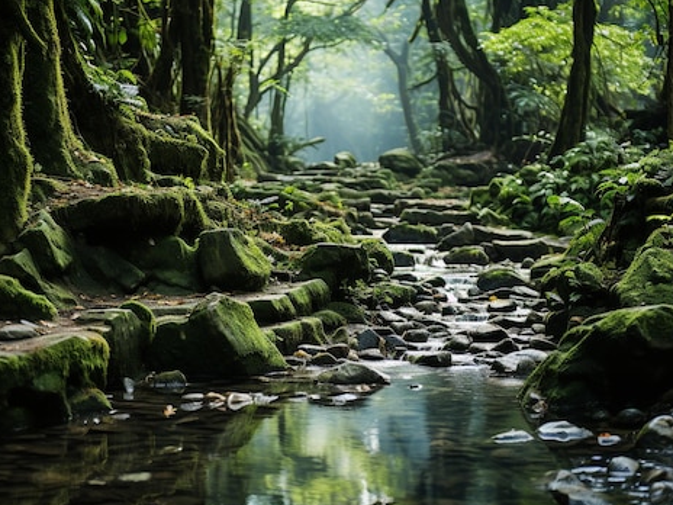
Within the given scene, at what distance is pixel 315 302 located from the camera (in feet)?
31.7

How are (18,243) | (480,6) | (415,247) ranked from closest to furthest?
(18,243) < (415,247) < (480,6)

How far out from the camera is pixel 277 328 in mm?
8159

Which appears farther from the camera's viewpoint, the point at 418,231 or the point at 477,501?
the point at 418,231

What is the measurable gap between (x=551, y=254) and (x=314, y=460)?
402 inches

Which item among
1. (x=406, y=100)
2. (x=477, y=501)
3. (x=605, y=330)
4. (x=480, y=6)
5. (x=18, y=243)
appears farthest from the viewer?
(x=406, y=100)

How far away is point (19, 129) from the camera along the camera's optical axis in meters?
7.51

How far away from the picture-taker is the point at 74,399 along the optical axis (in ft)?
18.5

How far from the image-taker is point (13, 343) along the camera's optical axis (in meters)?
5.68

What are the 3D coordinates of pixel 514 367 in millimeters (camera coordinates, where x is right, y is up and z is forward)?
(1551, -1006, 7651)

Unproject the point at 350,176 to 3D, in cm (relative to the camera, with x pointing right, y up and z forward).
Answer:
(41, 224, 2584)

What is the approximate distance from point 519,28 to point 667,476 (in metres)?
20.0

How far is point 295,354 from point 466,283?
16.6 feet

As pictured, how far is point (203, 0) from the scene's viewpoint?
1489cm

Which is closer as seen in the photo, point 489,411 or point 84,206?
point 489,411

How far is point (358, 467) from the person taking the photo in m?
4.67

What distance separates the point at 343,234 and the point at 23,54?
6514 mm

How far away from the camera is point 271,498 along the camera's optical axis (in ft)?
13.5

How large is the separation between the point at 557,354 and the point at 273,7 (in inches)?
1356

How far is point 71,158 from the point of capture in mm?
9179

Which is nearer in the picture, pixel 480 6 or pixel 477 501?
pixel 477 501

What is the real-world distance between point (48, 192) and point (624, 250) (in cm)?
595

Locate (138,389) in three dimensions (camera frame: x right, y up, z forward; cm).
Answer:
(-148, -102, 658)
